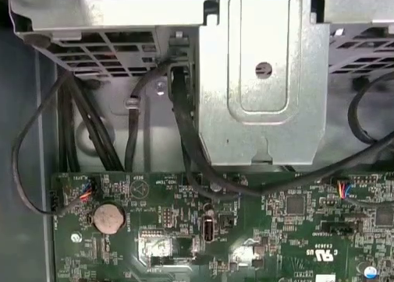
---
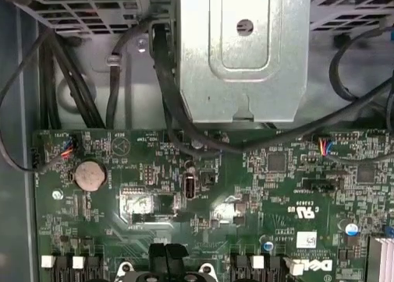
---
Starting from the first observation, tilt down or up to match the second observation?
down
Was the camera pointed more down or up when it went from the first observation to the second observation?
down
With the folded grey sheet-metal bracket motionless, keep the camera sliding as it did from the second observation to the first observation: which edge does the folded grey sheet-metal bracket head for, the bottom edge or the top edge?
the bottom edge
